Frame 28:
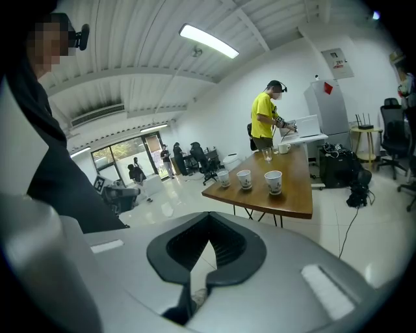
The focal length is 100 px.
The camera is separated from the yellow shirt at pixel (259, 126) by 1.18 m.
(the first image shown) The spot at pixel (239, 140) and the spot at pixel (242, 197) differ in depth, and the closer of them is the spot at pixel (242, 197).
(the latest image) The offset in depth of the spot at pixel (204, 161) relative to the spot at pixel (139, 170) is -0.63 m.
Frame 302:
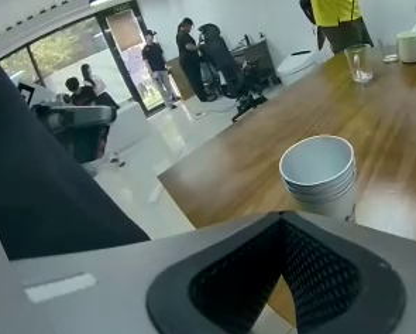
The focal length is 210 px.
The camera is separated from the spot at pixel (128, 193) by 2.38 m.
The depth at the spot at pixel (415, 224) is 0.17 m.
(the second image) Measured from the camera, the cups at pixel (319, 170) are 0.22 m away.
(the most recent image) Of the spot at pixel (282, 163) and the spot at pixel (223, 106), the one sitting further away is the spot at pixel (223, 106).
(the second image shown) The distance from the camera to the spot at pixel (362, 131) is 0.32 m.
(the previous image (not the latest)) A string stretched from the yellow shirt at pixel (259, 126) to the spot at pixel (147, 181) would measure 3.63 m.
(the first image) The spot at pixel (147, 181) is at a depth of 3.12 m.
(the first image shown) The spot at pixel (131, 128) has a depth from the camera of 3.58 m.
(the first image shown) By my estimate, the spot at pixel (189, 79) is 2.13 m from the camera.
